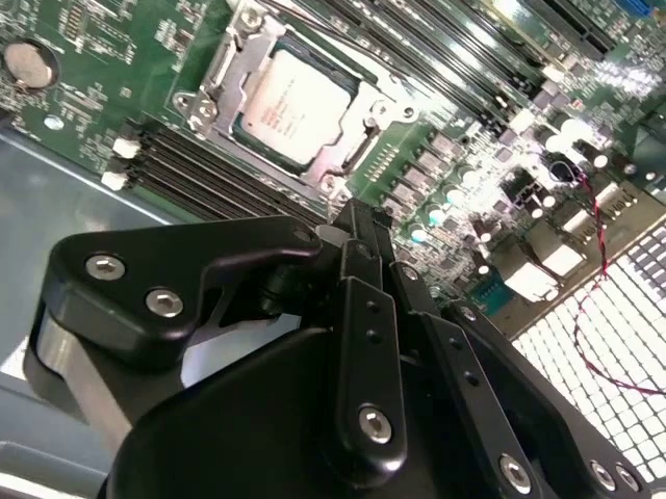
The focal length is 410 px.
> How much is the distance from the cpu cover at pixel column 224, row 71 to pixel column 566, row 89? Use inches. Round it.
6 inches or so.
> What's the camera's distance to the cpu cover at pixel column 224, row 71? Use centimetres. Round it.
It's 19 centimetres away.
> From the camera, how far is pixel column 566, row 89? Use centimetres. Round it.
19 centimetres or so.
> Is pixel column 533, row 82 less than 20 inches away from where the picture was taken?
Yes.
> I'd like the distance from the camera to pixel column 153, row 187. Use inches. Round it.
Roughly 9 inches.
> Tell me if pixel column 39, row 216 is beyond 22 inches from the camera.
No.
